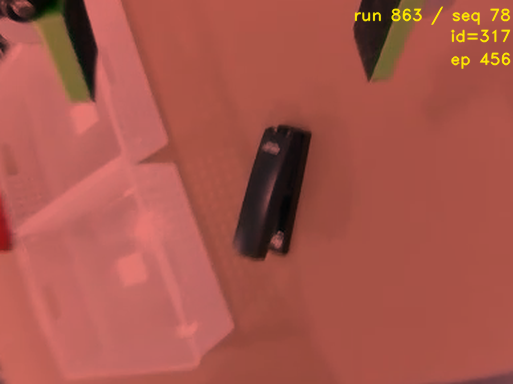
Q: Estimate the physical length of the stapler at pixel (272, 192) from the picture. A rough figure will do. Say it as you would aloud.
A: five inches
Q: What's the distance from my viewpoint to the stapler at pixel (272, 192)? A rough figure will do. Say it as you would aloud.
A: sixteen inches
